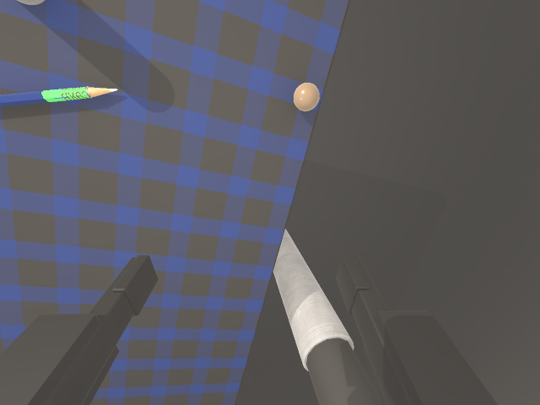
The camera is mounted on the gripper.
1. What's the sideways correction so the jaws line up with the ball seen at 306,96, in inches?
Right 1.9 in.
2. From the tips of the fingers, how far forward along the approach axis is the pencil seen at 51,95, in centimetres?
12.9 cm.
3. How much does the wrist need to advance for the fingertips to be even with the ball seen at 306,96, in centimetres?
15.1 cm.
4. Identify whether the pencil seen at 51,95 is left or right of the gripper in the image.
Left.
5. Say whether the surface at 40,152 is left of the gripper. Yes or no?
Yes.
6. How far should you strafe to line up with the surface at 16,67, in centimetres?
Left 20.2 cm.
